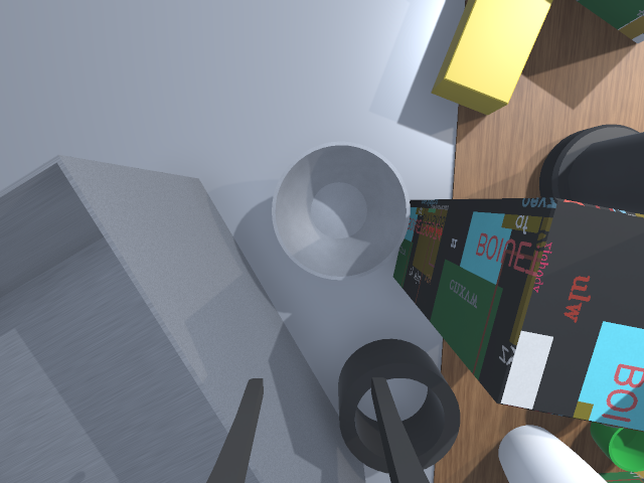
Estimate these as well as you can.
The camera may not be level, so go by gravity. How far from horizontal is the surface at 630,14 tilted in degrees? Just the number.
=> 90
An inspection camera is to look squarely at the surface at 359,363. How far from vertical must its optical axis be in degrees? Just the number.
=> 90
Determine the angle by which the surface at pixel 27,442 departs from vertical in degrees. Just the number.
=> 90
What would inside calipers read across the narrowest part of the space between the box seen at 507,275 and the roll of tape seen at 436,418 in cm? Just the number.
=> 6.0
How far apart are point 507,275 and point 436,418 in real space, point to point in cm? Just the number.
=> 22.6
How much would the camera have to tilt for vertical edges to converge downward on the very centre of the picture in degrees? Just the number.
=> 7
